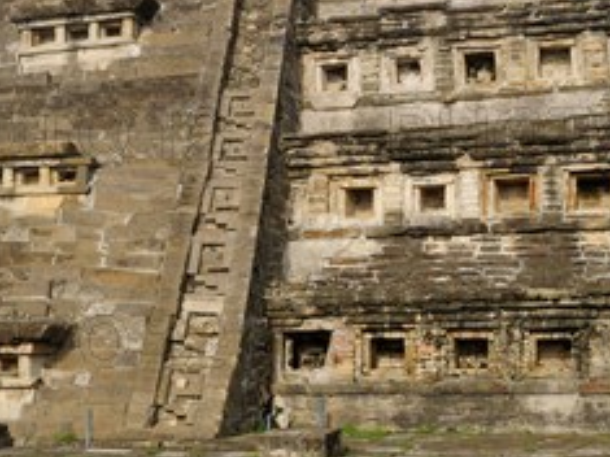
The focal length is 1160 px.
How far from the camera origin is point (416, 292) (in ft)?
54.0

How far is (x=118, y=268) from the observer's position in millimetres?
15904

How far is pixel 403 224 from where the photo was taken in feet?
58.0

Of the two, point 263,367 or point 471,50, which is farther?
point 471,50

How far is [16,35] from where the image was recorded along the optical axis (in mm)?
20528

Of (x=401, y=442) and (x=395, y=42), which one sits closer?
(x=401, y=442)

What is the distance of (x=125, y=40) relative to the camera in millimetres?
19620

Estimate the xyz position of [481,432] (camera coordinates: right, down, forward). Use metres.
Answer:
(2.22, 2.60, 15.50)

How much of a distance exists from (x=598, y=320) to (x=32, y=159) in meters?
8.22

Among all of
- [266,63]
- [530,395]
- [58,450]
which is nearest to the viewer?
[58,450]

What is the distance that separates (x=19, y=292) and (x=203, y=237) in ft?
8.74

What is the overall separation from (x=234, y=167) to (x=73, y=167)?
242 cm

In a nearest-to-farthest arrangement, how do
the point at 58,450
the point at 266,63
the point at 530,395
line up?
1. the point at 58,450
2. the point at 530,395
3. the point at 266,63

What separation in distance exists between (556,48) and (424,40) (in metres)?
2.07

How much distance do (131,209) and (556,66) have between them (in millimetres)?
7483

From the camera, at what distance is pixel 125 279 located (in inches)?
620

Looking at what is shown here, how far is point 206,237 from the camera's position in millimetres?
16051

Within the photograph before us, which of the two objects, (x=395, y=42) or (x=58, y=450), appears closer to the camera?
(x=58, y=450)

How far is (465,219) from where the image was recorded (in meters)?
17.6

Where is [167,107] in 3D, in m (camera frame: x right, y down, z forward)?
(-2.16, -1.90, 18.18)

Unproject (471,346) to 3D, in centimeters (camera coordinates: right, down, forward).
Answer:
(219, 158, 1624)

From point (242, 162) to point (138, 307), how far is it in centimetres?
293

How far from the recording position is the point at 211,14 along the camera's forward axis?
1981 cm
